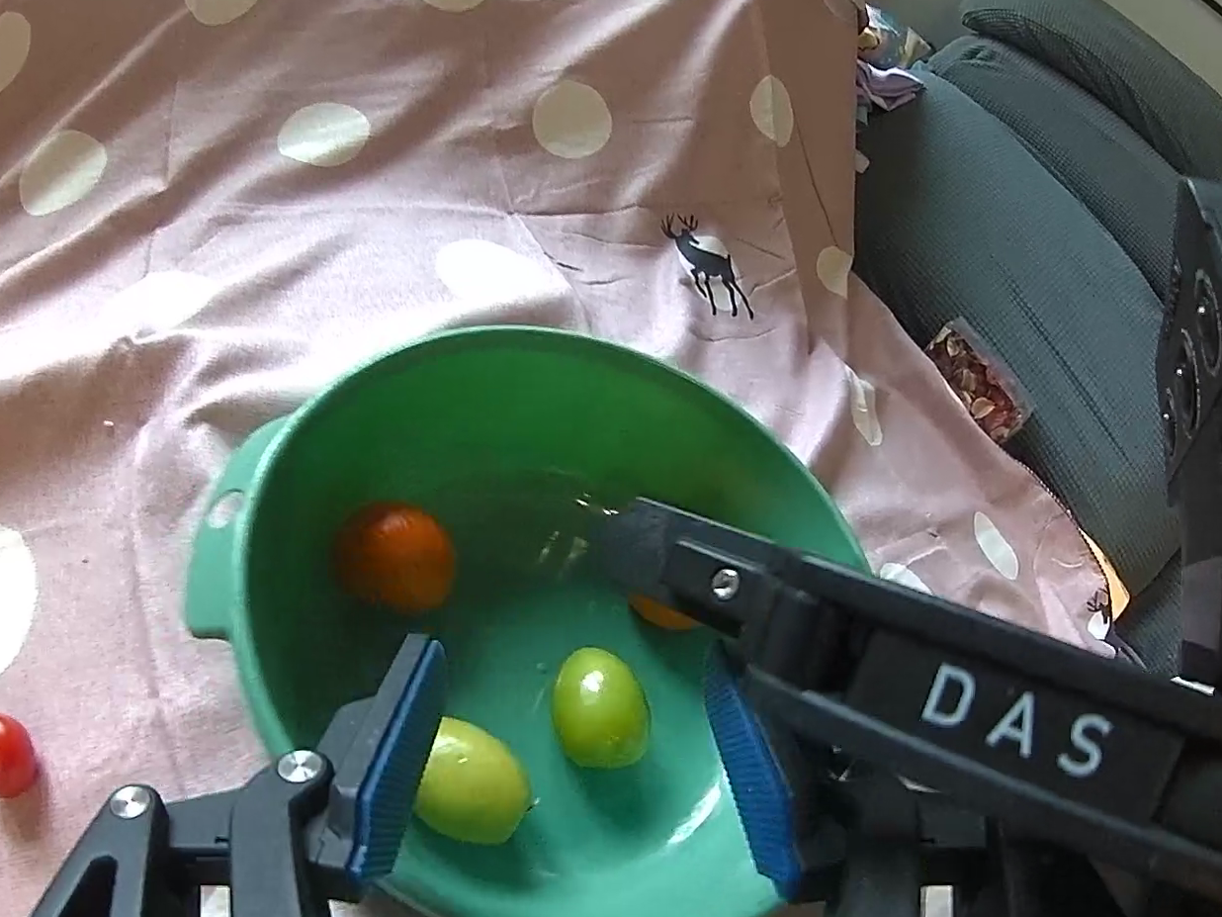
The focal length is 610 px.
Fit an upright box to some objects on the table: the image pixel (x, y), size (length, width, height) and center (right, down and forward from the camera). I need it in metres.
1. red cherry tomato: [396, 556], [0.041, 0.028, 0.036], [-0.074, 0.037, 0.194] m

